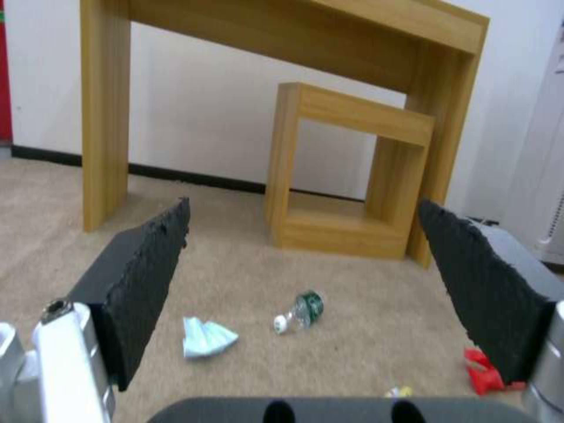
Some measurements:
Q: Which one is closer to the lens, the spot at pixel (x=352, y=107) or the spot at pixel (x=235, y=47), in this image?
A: spot at pixel (x=352, y=107)
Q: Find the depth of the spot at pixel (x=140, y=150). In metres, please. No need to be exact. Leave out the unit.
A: 1.5
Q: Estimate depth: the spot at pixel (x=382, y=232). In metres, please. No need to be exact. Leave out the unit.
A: 1.2
